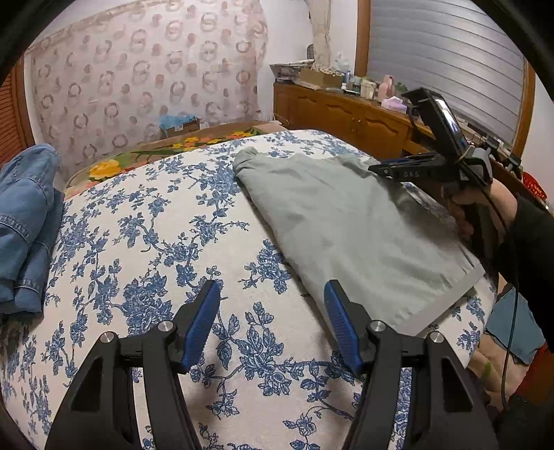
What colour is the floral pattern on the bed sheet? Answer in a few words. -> Dark blue
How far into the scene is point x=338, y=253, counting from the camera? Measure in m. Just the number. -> 0.174
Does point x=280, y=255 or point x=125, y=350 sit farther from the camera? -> point x=280, y=255
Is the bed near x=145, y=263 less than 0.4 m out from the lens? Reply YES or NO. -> YES
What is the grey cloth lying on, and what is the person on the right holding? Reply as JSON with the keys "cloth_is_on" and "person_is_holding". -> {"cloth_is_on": "the bed with the floral sheet", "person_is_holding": "a black hand-held gripper device"}
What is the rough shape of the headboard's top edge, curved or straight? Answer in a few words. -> Curved, like an arch
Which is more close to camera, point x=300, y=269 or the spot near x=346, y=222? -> point x=300, y=269
